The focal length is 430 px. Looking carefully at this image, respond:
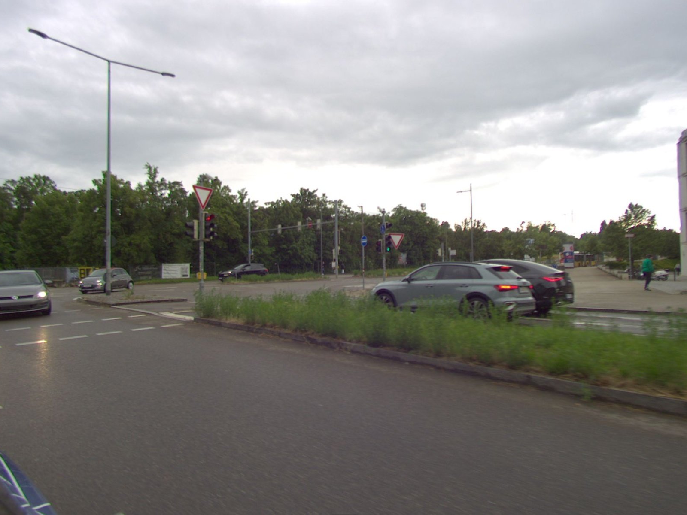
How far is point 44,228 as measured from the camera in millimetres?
59910

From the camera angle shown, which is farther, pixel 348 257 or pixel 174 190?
pixel 348 257

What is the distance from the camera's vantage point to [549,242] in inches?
2240

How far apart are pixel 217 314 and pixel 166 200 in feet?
133

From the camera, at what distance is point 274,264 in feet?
209

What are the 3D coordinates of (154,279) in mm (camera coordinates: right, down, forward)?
(-21858, 2496, 49594)

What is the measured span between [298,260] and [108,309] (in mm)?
48622

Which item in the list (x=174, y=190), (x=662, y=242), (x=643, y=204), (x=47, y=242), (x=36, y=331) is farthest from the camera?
(x=47, y=242)

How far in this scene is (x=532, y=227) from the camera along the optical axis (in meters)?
56.6

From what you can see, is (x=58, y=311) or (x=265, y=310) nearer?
(x=265, y=310)

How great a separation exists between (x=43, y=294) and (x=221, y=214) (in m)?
41.7

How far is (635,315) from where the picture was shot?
38.7ft

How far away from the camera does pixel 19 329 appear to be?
34.7ft

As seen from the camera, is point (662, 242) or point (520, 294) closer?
point (520, 294)

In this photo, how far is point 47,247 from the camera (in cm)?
5995

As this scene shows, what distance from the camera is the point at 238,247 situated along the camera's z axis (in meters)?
58.3

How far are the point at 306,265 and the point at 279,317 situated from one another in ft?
195

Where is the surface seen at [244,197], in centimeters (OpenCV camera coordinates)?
(-1441, -850, 6221)

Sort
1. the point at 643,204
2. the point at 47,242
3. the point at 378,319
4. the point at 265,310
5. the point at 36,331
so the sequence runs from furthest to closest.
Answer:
the point at 47,242 > the point at 643,204 > the point at 36,331 > the point at 265,310 > the point at 378,319

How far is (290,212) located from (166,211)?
72.4ft

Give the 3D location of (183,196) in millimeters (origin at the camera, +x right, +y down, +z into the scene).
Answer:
(-18819, -6972, 50562)

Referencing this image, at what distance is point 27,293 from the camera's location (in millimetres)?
13504

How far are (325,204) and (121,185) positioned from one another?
108 feet
